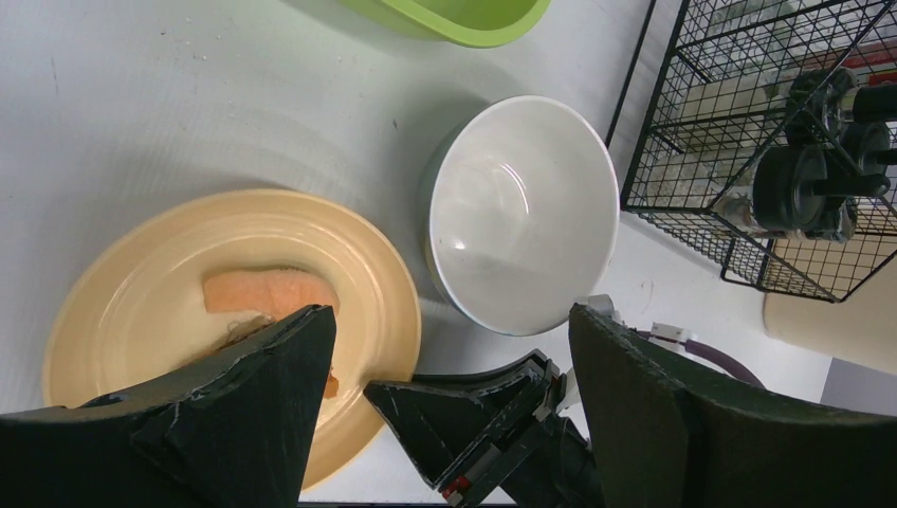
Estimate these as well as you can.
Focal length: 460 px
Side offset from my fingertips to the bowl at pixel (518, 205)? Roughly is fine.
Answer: right by 5 cm
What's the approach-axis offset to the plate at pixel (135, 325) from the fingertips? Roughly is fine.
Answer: 5 cm
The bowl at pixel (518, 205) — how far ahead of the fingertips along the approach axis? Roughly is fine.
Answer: 19 cm
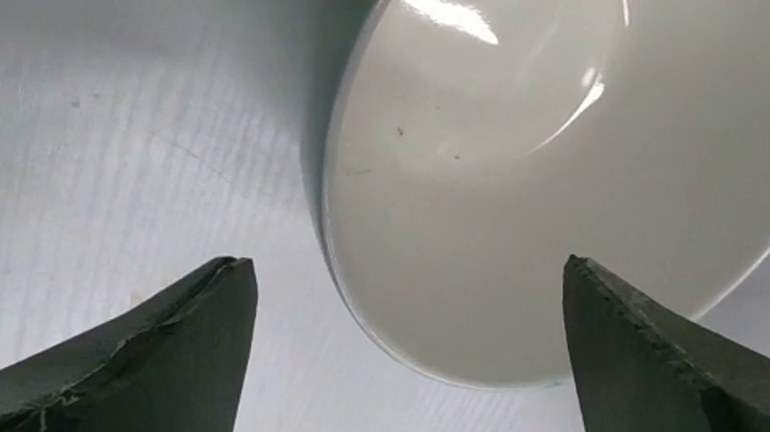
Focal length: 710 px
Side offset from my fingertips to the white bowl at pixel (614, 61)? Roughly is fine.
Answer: right by 7 cm
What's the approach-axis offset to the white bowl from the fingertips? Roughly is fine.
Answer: 10 cm
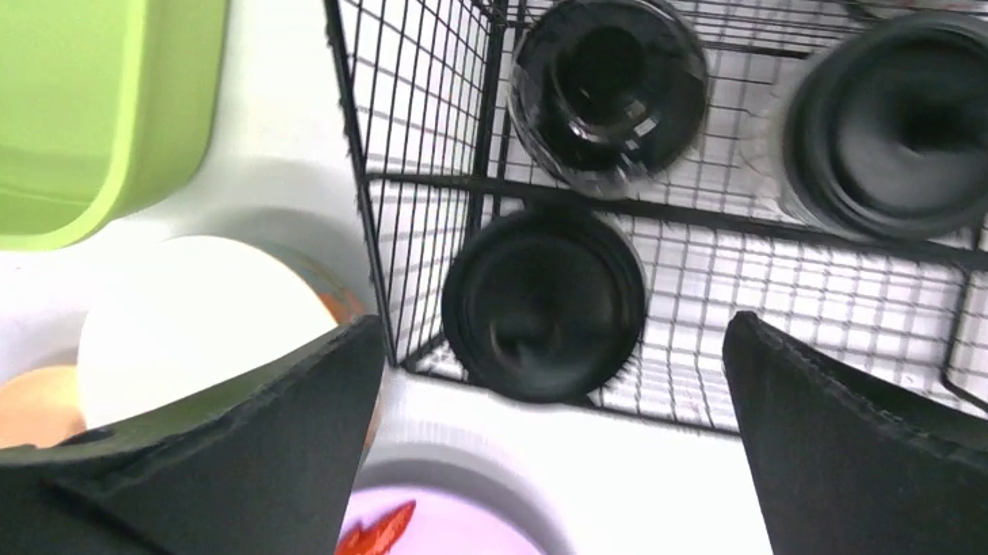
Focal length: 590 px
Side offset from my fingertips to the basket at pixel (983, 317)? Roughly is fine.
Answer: right by 21 cm
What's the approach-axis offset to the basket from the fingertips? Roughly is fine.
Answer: 8 cm
